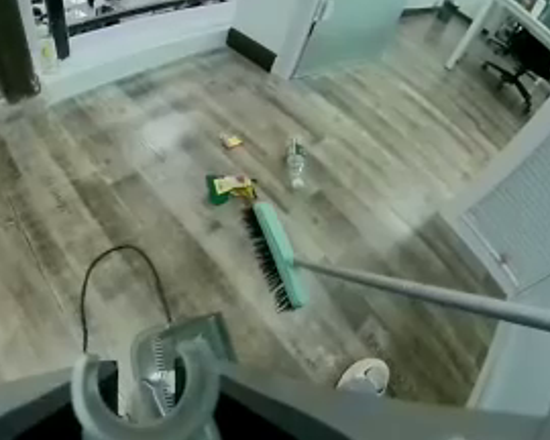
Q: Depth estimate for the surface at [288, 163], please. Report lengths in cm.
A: Around 118.7 cm.
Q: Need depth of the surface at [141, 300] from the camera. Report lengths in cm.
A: 73.8 cm from the camera.
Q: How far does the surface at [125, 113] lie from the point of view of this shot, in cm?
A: The depth is 107.0 cm.
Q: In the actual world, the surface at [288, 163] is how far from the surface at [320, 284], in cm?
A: About 45.4 cm, straight-line.
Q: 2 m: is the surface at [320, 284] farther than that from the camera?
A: No.
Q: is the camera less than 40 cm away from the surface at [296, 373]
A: No.
